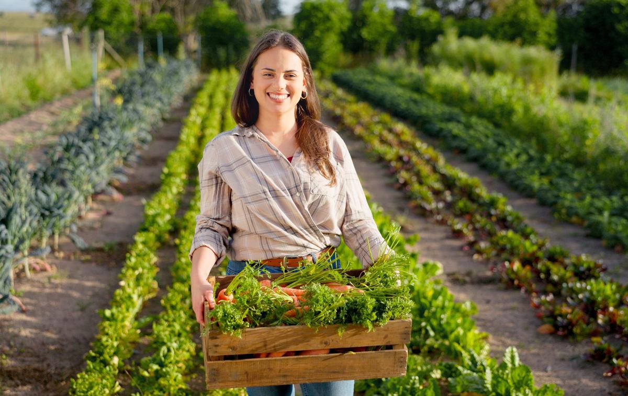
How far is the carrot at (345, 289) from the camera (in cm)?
178.7
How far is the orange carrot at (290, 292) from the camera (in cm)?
179.7
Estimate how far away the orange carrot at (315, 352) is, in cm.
171.9
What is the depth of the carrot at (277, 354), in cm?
169.7
